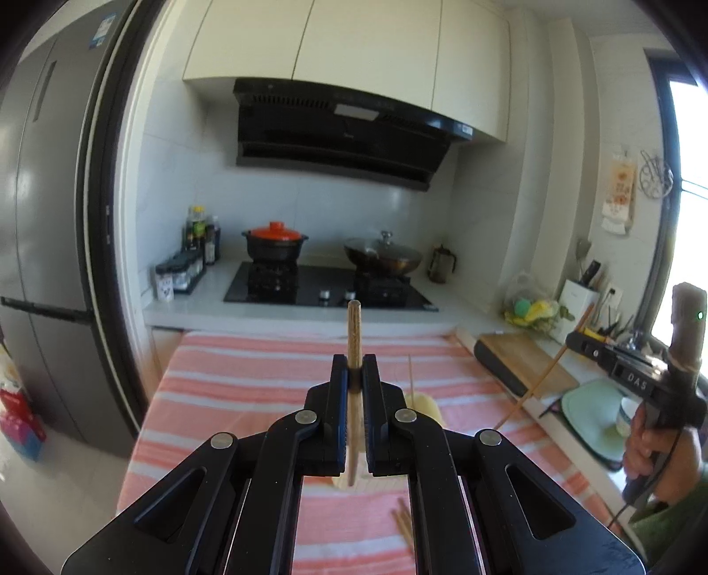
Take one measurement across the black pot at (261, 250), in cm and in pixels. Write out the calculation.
Physical size ≈ 19.7 cm
Opposite edges: (246, 245), (300, 250)
Size in pixels = √((300 - 246)² + (250 - 245)²) = 54 px
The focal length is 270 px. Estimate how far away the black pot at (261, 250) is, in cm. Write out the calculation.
Distance from the camera = focal length · physical size / size in pixels = 270 · 19.7 / 54 = 98.5 cm
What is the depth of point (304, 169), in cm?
106.5
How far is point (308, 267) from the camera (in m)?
1.21
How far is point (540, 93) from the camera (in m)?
0.72
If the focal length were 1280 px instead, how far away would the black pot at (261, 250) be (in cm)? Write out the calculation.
Distance from the camera = focal length · physical size / size in pixels = 1280 · 19.7 / 54 = 467.0 cm
